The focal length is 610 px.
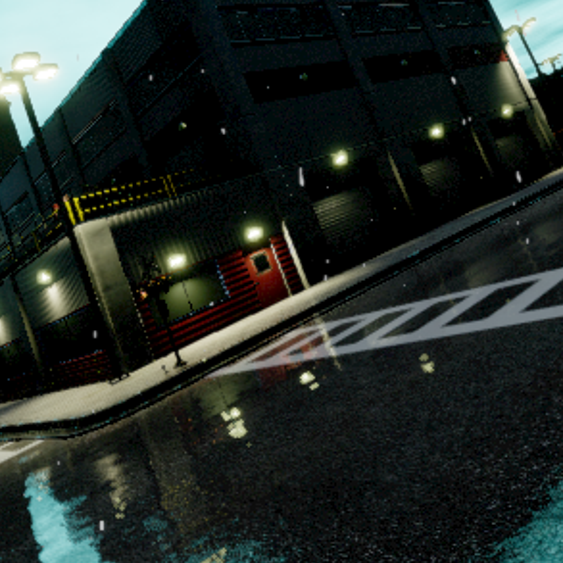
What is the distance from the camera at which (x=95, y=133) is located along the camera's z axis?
34571 mm

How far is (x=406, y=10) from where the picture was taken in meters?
33.8

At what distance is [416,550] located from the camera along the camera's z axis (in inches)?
169

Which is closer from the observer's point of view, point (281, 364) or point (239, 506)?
point (239, 506)

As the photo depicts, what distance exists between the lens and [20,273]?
25412 mm

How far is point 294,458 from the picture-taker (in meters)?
6.90

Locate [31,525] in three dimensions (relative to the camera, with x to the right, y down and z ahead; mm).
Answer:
(-3142, 2927, 8548)

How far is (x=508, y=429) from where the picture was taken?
17.8 feet

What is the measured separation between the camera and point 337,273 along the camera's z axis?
26.1 meters

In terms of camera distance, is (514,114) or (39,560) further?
(514,114)

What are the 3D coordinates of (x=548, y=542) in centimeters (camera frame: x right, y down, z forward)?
(147, 138, 380)

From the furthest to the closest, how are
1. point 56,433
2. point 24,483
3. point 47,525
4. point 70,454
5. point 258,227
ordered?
point 258,227 > point 56,433 > point 70,454 > point 24,483 > point 47,525

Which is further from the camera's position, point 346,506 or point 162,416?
point 162,416

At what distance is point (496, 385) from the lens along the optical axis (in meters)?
6.52

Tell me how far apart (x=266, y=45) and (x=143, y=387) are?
17245 millimetres

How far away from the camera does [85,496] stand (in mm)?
8842

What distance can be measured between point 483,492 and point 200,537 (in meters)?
2.56

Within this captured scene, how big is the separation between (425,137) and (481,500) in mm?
29536

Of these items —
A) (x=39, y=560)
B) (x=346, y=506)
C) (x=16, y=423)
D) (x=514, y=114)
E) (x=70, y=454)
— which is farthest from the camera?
(x=514, y=114)

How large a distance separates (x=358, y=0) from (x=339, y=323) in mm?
23170

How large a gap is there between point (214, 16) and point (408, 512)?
23.8 meters

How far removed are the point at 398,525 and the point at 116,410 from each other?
411 inches

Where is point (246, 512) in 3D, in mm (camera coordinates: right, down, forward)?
(-312, 1951, 6032)
